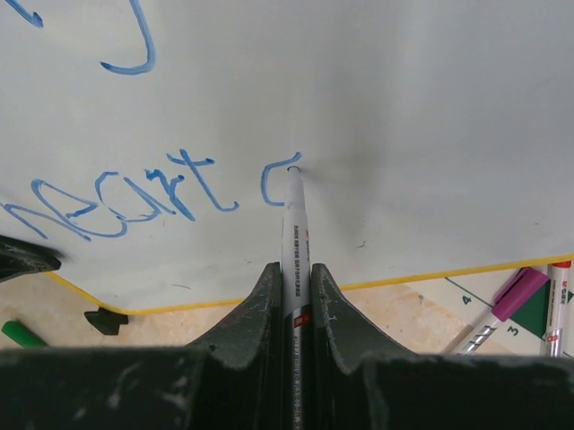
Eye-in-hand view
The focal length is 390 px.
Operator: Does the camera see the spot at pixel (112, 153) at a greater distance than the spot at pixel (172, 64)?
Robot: yep
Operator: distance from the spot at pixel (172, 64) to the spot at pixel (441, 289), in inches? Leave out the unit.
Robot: 8.7
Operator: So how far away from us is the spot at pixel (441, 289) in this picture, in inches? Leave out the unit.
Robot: 10.4
